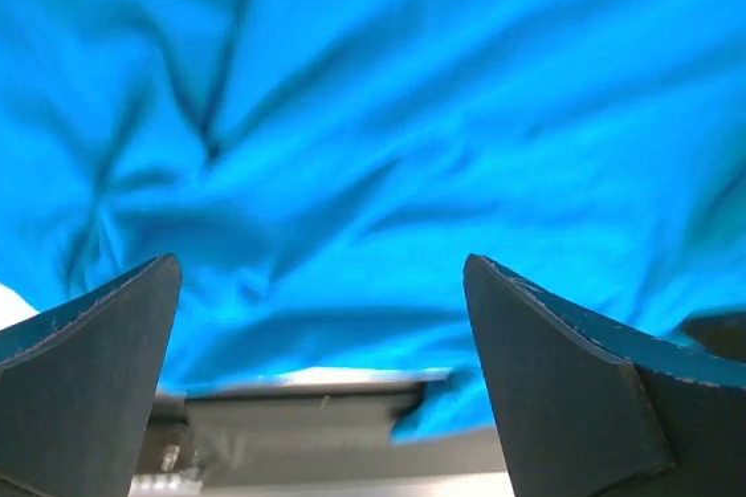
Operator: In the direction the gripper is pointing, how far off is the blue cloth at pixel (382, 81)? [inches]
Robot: 3.9
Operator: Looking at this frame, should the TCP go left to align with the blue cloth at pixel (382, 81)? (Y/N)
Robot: N
